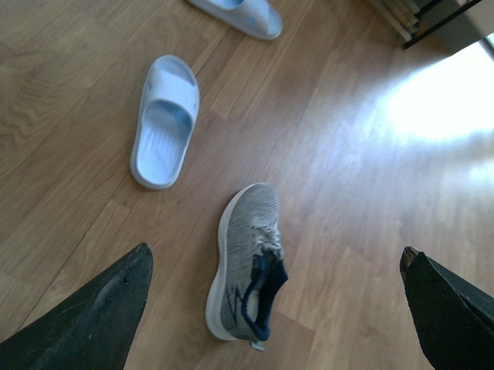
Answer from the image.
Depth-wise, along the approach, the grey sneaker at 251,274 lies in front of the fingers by 24.8 centimetres.
